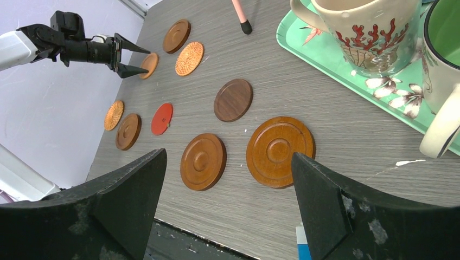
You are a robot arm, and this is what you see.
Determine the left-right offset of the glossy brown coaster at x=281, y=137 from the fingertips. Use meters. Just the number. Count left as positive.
-0.079
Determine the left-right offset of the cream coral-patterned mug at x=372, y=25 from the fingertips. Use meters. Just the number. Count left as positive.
-0.134
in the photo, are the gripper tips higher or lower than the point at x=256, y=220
Higher.
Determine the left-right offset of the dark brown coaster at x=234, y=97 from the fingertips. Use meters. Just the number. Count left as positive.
-0.007
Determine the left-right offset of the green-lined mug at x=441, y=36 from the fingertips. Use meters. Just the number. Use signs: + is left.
-0.198
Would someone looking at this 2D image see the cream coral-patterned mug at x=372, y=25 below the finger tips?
No.
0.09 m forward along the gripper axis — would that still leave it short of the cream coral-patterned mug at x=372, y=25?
Yes.
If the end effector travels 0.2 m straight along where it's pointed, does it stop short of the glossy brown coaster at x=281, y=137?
No.
